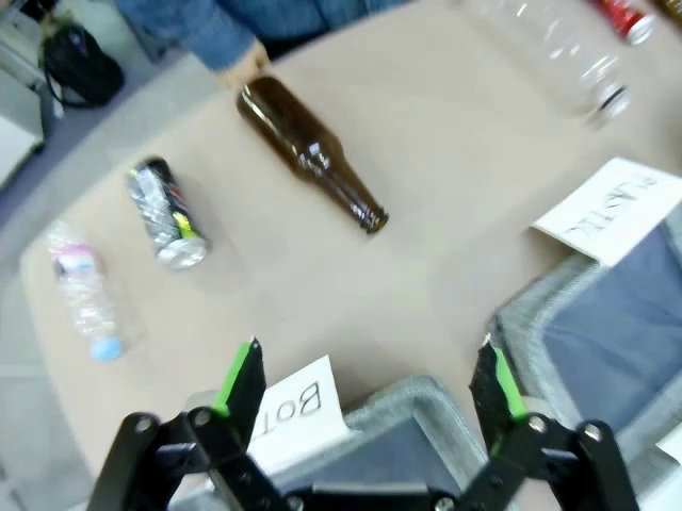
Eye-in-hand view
<question>How far does the surface at <346, 76> lie from the point of view of this shot? No need to be exact. Spell it out.</question>
<answer>thirty-nine centimetres</answer>
<question>How far into the scene is the surface at <59, 452>, counting from the camera? No need to be exact. Spell it out.</question>
<answer>one hundred twenty-six centimetres</answer>
<question>How long would a straight line from the surface at <491, 323> to the surface at <59, 452> be? No need to be exact. Spell it out.</question>
<answer>one hundred eighty-nine centimetres</answer>
<question>Give me the range from the camera to the surface at <403, 434>. No need to be exact. Spell it out.</question>
<answer>thirty-three centimetres</answer>
<question>What's the depth to the surface at <334, 467>? No need to be exact. Spell it out.</question>
<answer>thirty-three centimetres</answer>
<question>Estimate the camera's range to the surface at <491, 323>. No need to be exact. Spell it out.</question>
<answer>thirty-three centimetres</answer>
